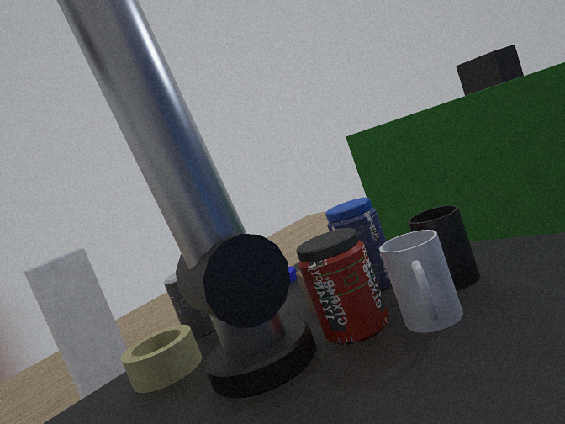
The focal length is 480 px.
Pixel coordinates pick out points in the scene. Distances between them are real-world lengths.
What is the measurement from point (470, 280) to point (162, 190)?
1.335 ft

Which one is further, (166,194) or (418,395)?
(166,194)

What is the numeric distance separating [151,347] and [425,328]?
1.376 ft

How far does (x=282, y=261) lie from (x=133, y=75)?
0.872ft

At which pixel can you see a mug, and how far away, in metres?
[408,284], 0.542 metres

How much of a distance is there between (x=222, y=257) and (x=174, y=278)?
0.990ft

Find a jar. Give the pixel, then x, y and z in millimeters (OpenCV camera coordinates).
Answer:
(342, 287), at (71, 89, 568)

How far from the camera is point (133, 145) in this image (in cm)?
53.7

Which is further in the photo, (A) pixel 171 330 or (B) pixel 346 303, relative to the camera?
(A) pixel 171 330

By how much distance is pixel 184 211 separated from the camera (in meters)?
0.538

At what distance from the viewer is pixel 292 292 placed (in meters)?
0.870

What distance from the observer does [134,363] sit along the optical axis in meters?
0.657

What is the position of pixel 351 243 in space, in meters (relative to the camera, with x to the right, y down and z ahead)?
(0.083, 0.038, 0.575)

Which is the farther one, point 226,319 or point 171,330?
point 171,330

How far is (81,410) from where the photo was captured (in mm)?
685

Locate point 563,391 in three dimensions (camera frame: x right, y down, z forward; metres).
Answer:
(0.220, 0.141, 0.380)

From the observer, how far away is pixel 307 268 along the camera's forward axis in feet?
1.903

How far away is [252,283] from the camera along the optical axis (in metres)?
0.545

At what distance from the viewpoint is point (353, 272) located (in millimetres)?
569
